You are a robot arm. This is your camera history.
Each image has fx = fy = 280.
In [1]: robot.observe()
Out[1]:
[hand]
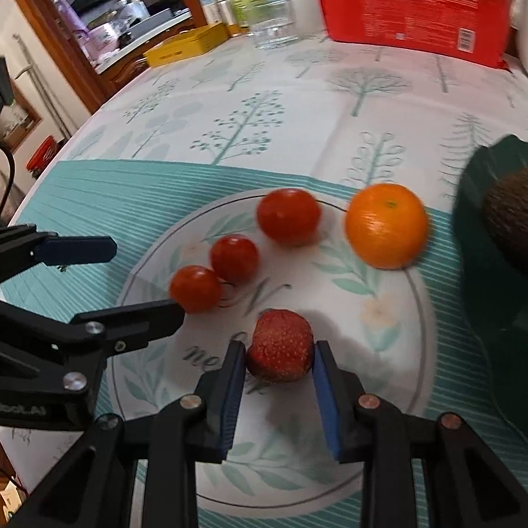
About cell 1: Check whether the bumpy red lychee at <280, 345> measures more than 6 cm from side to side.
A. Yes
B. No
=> B
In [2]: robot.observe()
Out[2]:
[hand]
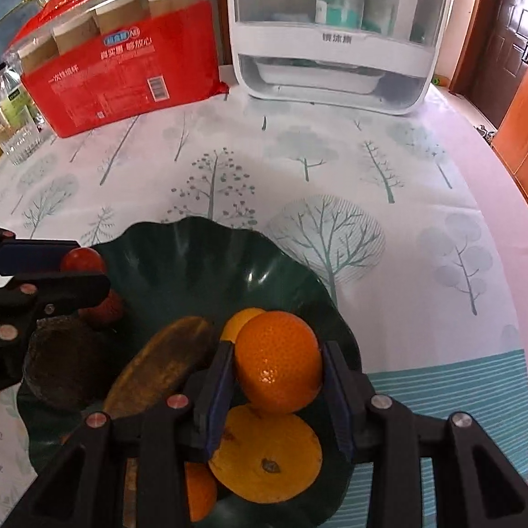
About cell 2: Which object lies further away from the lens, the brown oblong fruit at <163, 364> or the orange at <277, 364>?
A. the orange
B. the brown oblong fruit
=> B
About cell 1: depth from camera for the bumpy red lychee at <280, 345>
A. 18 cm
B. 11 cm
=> B
